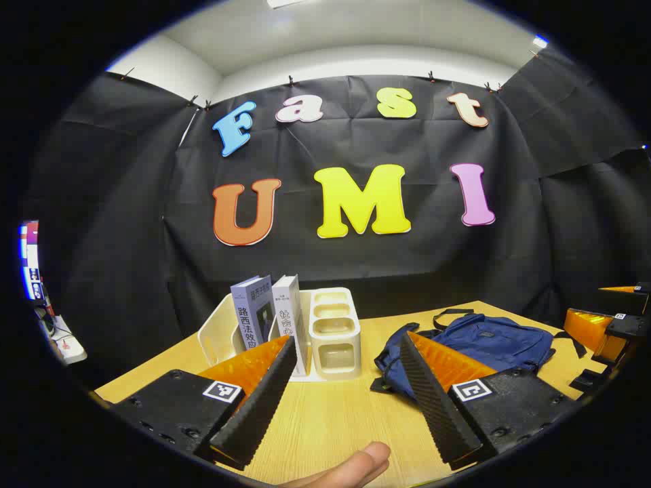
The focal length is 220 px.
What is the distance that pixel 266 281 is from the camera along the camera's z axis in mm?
504

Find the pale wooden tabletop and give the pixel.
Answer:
(333,413)

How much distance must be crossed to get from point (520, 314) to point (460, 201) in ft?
1.856

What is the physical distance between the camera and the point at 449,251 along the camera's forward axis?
2.299ft

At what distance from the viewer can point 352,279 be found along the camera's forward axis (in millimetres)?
753

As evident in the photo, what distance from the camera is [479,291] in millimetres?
688

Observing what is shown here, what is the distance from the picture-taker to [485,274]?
667mm

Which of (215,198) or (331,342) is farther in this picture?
(215,198)

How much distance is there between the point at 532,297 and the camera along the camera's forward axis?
0.483m

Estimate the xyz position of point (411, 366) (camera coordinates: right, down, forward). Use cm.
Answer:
(5.0, 8.6, 10.4)

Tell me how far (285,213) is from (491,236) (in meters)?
0.808

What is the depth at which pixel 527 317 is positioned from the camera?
19.41 inches

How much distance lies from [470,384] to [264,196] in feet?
2.802

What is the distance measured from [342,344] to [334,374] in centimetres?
8.2

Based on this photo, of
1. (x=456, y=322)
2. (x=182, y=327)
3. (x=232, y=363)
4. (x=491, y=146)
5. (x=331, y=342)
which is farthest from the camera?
(x=182, y=327)

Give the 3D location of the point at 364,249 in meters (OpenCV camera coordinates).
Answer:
(0.139, 0.021, 0.757)

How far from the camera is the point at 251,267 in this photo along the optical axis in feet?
2.590

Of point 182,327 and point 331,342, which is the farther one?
point 182,327
